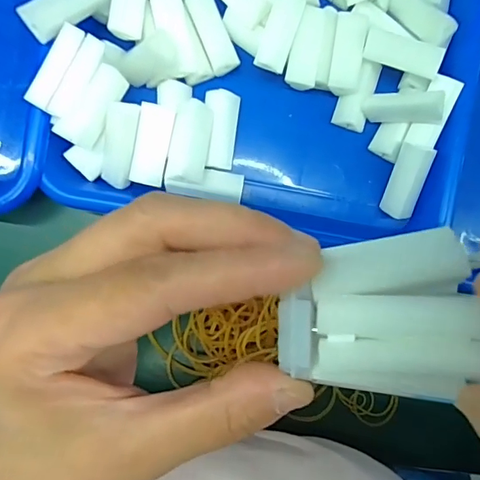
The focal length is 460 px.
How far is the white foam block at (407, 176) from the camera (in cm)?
28.1
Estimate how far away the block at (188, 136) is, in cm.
26.5
